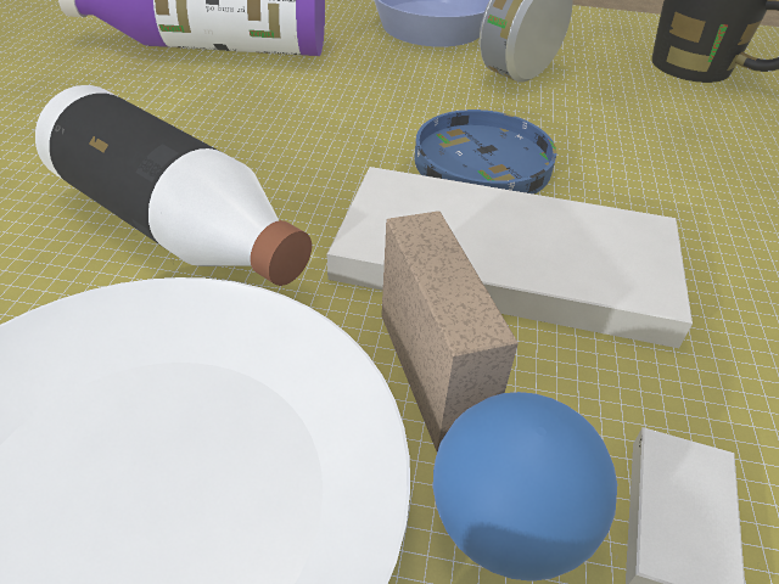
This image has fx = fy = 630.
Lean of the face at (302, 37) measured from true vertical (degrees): 14
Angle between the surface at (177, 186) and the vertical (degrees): 55
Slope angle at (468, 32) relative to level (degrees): 69
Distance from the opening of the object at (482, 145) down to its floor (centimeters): 1
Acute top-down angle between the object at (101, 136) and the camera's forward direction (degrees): 54
